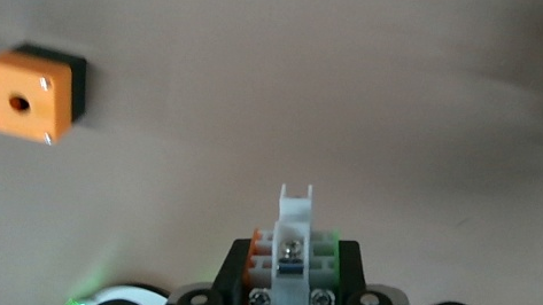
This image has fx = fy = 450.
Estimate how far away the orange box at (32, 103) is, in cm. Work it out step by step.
Real size ≈ 10.1 cm
Edge pixels: (31, 140), (34, 46)
Size in pixels = √((34 - 31)² + (140 - 46)²) = 94 px
Depth = focal length · real size / size in pixels = 450 · 10.1 / 94 = 48.4 cm
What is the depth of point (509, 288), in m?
0.620
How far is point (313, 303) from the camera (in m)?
0.131
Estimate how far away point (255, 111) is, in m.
0.510
